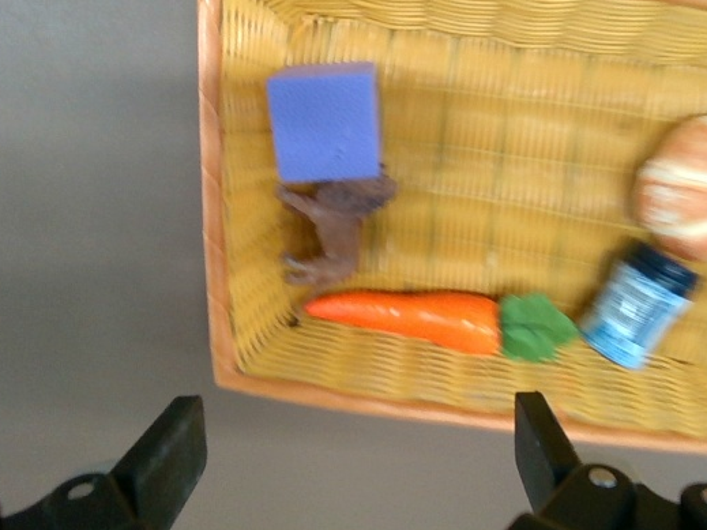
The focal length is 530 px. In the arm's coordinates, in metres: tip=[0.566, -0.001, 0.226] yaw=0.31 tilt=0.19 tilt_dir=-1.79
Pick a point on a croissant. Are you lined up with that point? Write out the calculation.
Croissant: at (691, 187)
Spot straight below the gripper: (408, 207)
Gap right in the image ≈ 0.176 m
Gap up in the image ≈ 0.026 m
Image right, in the arm's axes = (cos(yaw), sin(yaw)) = (cos(0.31), sin(0.31)) = (0.952, 0.305)
Image up, in the arm's axes = (-sin(yaw), cos(yaw)) = (-0.305, 0.952)
Move = gap right * image right + gap up * image up = 0.176 * (0.952, 0.305) + 0.026 * (-0.305, 0.952) = (0.160, 0.078) m
Target = tip + move = (0.566, -0.001) + (0.160, 0.078) = (0.726, 0.077) m
Distance to move = sqrt(0.160^2 + 0.078^2) = 0.178 m
Lined up (within 0.02 m)? 0.178 >= 0.02, so no
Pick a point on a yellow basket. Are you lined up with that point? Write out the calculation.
Yellow basket: at (534, 83)
Spot straight below the gripper: (408, 207)
Gap right in the image ≈ 0.085 m
Gap up in the image ≈ 0.086 m
Image right, in the arm's axes = (cos(yaw), sin(yaw)) = (cos(0.31), sin(0.31)) = (0.952, 0.305)
Image up, in the arm's axes = (-sin(yaw), cos(yaw)) = (-0.305, 0.952)
Move = gap right * image right + gap up * image up = 0.085 * (0.952, 0.305) + 0.086 * (-0.305, 0.952) = (0.055, 0.108) m
Target = tip + move = (0.566, -0.001) + (0.055, 0.108) = (0.621, 0.107) m
Distance to move = sqrt(0.055^2 + 0.108^2) = 0.121 m
Lined up (within 0.02 m)? 0.121 >= 0.02, so no
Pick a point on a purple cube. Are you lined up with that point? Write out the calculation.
Purple cube: at (322, 104)
Spot straight below the gripper: (408, 207)
Gap right in the image ≈ -0.044 m
Gap up in the image ≈ 0.079 m
Image right, in the arm's axes = (cos(yaw), sin(yaw)) = (cos(0.31), sin(0.31)) = (0.952, 0.305)
Image up, in the arm's axes = (-sin(yaw), cos(yaw)) = (-0.305, 0.952)
Move = gap right * image right + gap up * image up = -0.044 * (0.952, 0.305) + 0.079 * (-0.305, 0.952) = (-0.066, 0.062) m
Target = tip + move = (0.566, -0.001) + (-0.066, 0.062) = (0.500, 0.061) m
Distance to move = sqrt((-0.066)^2 + 0.062^2) = 0.091 m
Lined up (within 0.02 m)? 0.091 >= 0.02, so no
